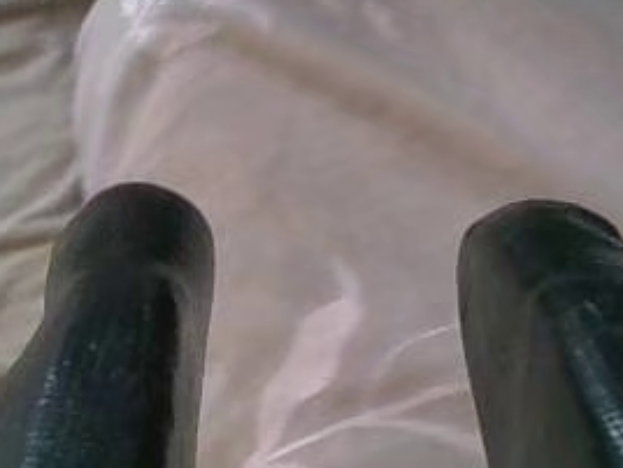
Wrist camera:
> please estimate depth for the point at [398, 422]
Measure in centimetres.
27.2cm
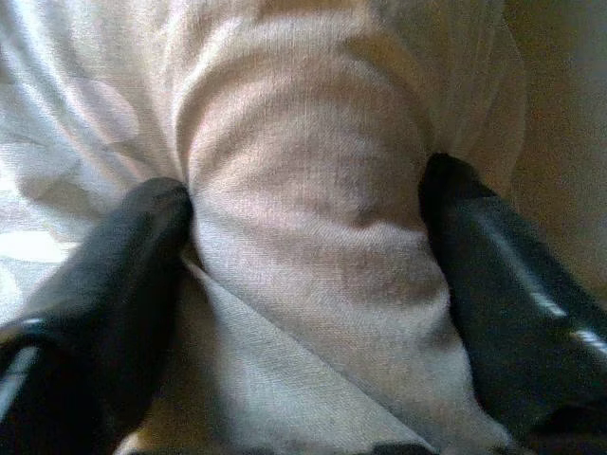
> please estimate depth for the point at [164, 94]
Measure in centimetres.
8.1cm
